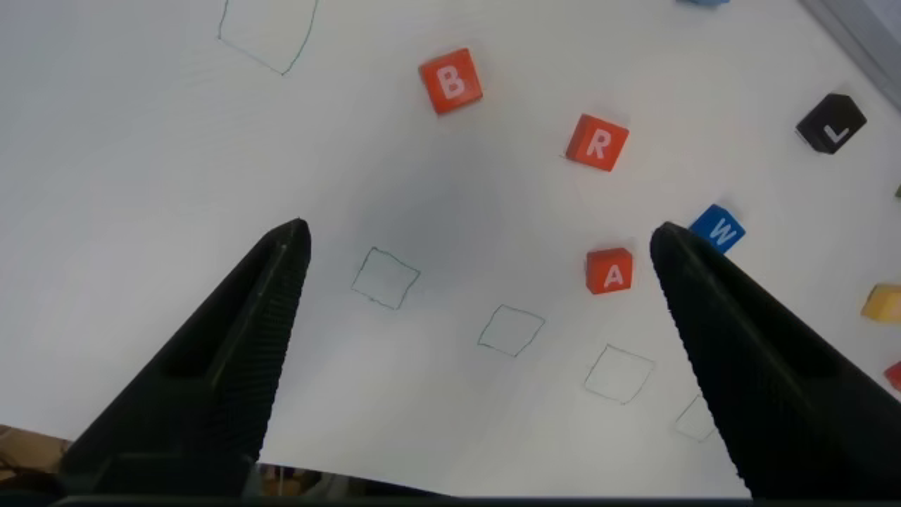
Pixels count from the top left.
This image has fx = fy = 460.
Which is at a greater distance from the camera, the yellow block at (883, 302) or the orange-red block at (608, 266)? The yellow block
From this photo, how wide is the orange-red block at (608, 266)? Roughly 3.3 centimeters
